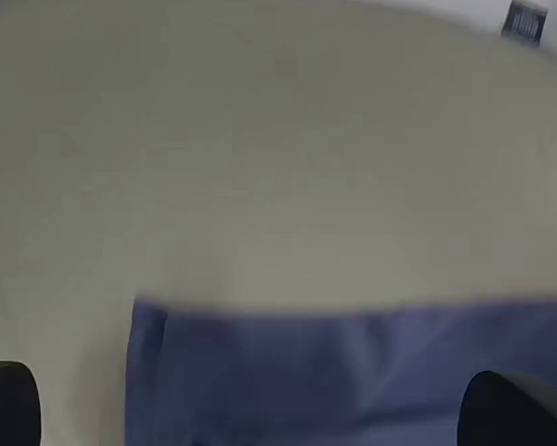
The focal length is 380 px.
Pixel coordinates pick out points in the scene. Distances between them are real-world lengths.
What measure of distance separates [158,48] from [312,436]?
21.68 inches

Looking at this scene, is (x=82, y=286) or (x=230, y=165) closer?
(x=82, y=286)

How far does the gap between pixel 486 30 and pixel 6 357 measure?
1446mm

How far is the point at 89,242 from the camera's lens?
284mm

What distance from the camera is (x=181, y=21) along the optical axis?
2.069 ft

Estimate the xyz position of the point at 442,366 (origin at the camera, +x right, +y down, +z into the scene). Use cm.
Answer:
(11.9, 10.5, 25.2)

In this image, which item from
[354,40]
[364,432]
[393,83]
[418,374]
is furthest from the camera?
[354,40]

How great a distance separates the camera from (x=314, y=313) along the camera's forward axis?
0.903ft

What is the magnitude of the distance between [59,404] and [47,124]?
0.313m

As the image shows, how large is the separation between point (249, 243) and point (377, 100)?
0.321m

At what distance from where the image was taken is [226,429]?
20.9 centimetres

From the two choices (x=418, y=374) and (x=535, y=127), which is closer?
(x=418, y=374)

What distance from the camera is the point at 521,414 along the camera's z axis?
0.064 metres

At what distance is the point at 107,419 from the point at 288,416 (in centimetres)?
11.1

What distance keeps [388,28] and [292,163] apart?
61.7cm

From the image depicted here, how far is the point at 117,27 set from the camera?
58.5 cm

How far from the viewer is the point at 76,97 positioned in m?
0.415

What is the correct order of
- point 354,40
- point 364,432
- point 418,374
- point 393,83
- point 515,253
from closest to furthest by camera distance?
point 364,432, point 418,374, point 515,253, point 393,83, point 354,40

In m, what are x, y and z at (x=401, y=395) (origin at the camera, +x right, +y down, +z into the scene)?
(0.084, 0.118, 0.237)

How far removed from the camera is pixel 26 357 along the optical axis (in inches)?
8.38

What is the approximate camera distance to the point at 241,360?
9.50 inches

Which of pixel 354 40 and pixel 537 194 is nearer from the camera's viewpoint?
pixel 537 194

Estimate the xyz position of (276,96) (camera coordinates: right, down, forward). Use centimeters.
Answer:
(-0.2, -16.3, 47.5)
